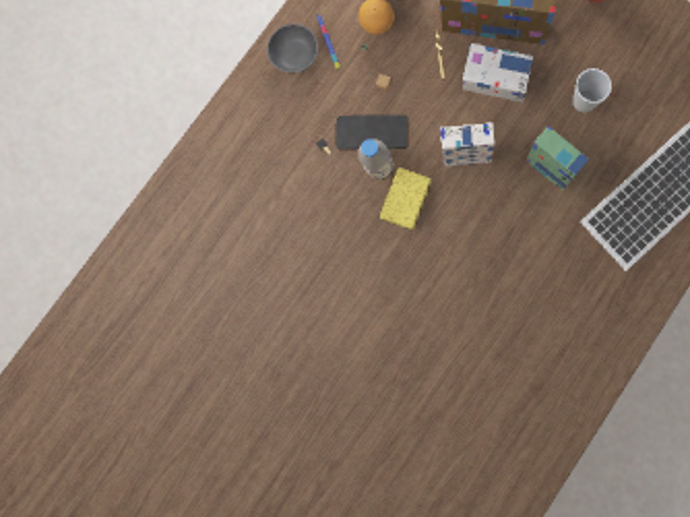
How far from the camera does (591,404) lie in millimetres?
1384

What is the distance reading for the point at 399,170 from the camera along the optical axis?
56.44 inches

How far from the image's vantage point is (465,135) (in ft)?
4.22

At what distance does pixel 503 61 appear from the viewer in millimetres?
1389

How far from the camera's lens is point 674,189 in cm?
136.8

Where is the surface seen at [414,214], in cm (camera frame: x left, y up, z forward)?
(-13.6, 8.9, 142.3)

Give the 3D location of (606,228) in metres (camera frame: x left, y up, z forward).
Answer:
(-0.510, 0.059, 1.387)

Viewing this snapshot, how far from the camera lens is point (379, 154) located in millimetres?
1329

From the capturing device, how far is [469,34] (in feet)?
4.80

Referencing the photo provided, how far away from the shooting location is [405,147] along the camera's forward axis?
4.819ft

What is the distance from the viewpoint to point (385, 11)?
4.710 feet
